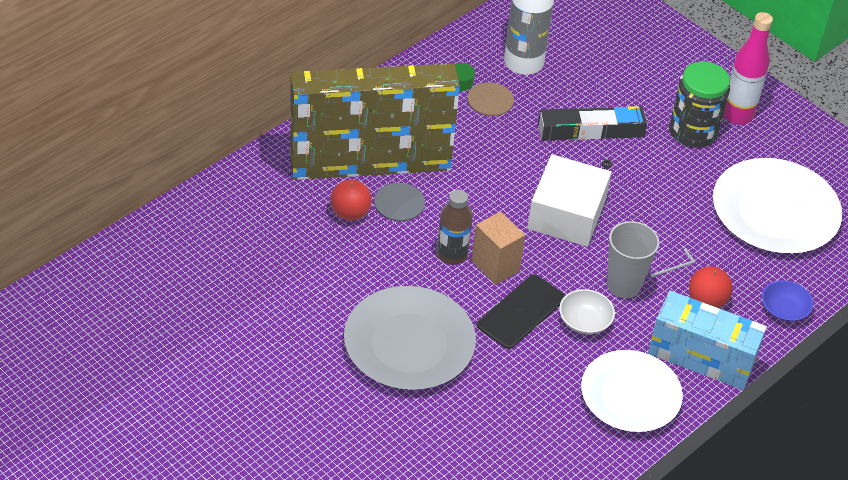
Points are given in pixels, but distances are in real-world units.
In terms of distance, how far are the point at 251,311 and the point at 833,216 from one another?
1.023 metres

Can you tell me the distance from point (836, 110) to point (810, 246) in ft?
5.277

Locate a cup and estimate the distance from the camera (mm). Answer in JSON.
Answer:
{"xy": [630, 257], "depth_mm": 2840}

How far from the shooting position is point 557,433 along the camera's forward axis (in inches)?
107.90

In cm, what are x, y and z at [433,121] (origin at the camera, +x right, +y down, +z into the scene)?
(1.6, -20.2, 300.3)

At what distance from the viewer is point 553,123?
3144mm

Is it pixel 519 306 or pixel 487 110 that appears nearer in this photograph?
pixel 519 306

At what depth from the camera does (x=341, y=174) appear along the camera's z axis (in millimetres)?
3069

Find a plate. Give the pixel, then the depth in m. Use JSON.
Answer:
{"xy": [631, 390], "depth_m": 2.800}

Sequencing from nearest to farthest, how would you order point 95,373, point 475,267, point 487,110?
point 95,373 < point 475,267 < point 487,110

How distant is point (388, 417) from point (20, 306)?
0.626 meters

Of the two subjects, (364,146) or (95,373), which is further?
(364,146)

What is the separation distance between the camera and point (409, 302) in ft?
9.457

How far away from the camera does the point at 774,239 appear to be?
303.3 centimetres

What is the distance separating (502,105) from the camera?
3.214 meters

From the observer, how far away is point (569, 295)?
289.7 centimetres

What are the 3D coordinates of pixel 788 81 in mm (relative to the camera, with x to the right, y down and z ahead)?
(948, -412, 4593)

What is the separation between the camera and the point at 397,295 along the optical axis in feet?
9.463

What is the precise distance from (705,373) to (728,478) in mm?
425
